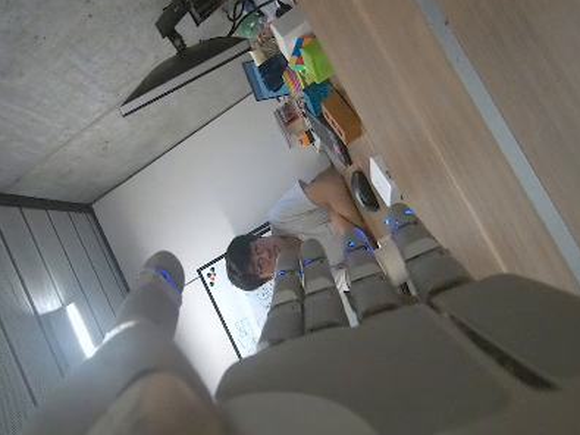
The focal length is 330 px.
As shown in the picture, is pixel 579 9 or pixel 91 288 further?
pixel 91 288

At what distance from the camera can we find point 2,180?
1531 millimetres

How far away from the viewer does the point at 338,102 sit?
0.778 meters

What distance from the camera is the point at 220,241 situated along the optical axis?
7.623 feet

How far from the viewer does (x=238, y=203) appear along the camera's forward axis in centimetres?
235.5

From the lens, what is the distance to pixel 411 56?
1.076ft

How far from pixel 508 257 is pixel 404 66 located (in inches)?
7.53

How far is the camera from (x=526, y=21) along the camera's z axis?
0.682 ft

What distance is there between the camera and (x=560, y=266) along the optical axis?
279 mm

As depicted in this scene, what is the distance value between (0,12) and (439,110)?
128.9 cm

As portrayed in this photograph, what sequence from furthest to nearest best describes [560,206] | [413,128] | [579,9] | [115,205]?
1. [115,205]
2. [413,128]
3. [560,206]
4. [579,9]

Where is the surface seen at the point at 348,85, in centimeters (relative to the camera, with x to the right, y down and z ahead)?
(8.0, -17.7, 52.1)

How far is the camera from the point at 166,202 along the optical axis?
2.359 meters

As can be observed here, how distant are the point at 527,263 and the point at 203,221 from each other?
219.8 centimetres

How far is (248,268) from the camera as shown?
1.278 m

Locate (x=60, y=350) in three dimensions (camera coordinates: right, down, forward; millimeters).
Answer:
(-1220, 649, 1506)

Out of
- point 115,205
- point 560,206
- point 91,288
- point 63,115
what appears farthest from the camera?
point 115,205

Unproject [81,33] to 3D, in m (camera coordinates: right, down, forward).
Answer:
(-0.794, -0.642, 1.169)

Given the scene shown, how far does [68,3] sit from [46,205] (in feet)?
4.393

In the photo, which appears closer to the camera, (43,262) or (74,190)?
(43,262)

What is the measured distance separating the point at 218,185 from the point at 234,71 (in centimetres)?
71.3

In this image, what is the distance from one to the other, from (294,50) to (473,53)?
1.788 feet

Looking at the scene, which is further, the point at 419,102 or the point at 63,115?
the point at 63,115
